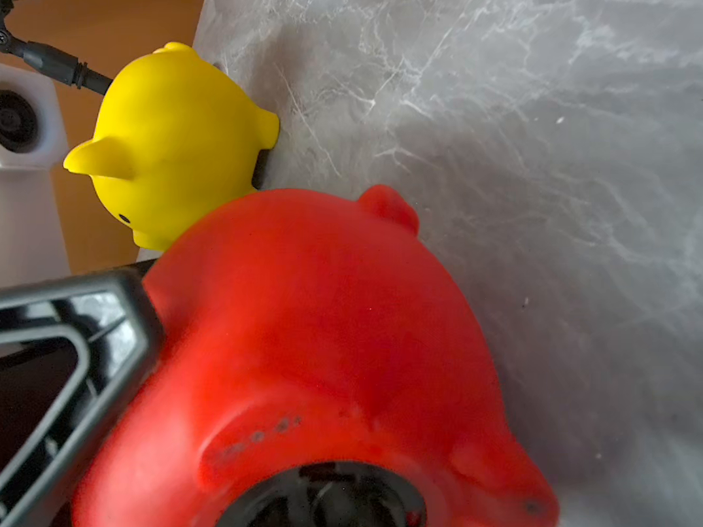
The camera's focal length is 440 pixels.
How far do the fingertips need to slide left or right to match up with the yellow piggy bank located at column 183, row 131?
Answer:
8.3 centimeters to the left, approximately.
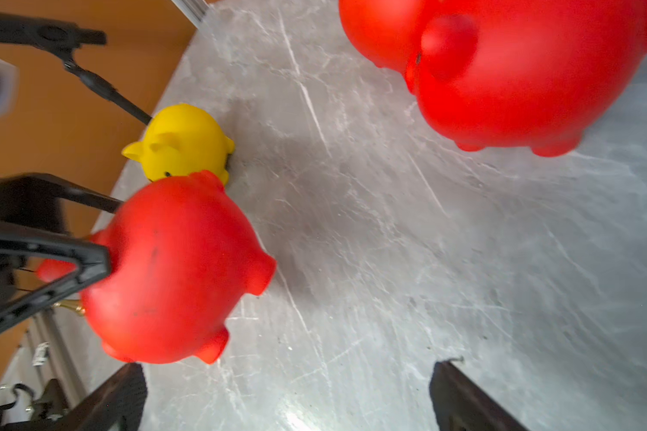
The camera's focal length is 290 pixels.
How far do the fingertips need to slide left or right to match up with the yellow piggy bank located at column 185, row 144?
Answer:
12.5 centimeters to the left, approximately.
